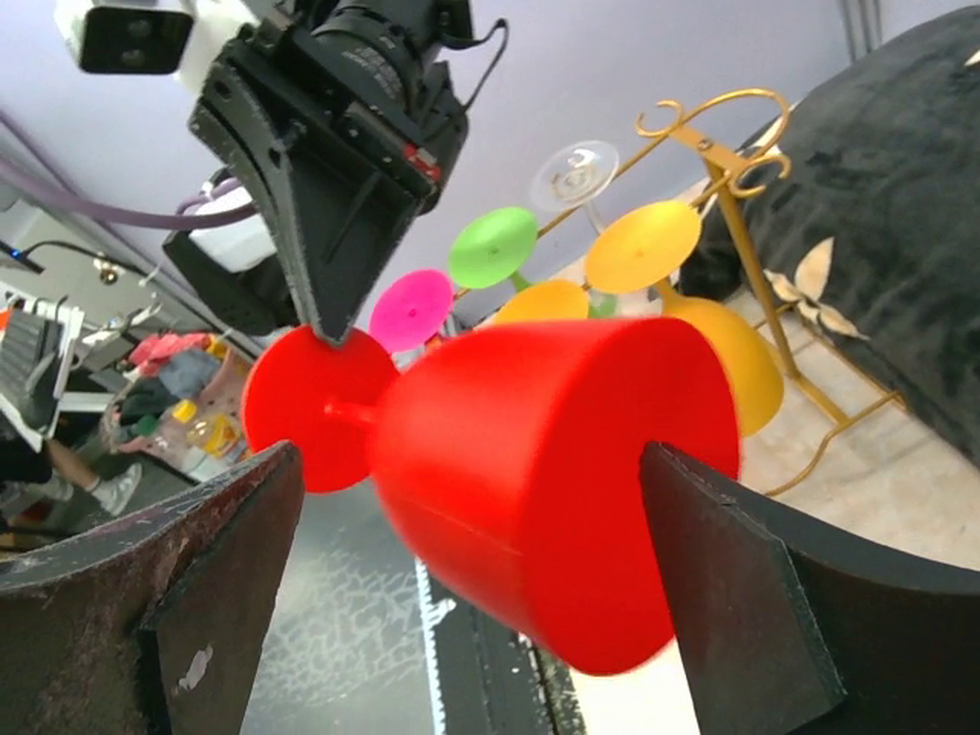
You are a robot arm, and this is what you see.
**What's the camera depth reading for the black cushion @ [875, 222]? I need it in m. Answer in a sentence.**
The distance between the lens and the black cushion @ [875, 222] is 0.476 m.

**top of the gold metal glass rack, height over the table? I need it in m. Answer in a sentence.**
The top of the gold metal glass rack is 0.331 m above the table.

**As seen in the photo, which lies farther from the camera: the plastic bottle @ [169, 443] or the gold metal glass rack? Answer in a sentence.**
In terms of distance to the camera, between the plastic bottle @ [169, 443] and the gold metal glass rack the larger belongs to the plastic bottle.

